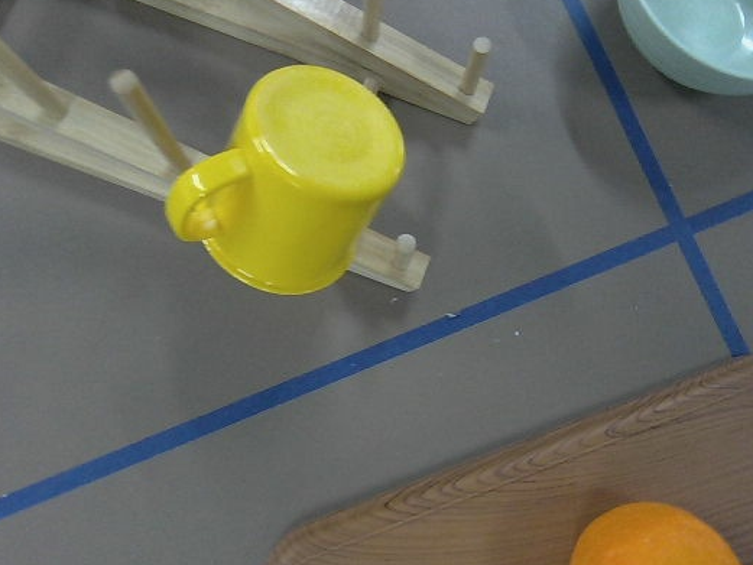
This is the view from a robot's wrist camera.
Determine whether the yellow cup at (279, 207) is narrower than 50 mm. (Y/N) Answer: N
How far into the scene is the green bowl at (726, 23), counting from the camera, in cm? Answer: 38.2 cm
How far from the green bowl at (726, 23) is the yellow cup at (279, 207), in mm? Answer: 296 mm
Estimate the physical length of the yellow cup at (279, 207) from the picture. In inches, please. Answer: 3.7 in
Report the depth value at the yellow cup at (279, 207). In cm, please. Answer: 25.1 cm
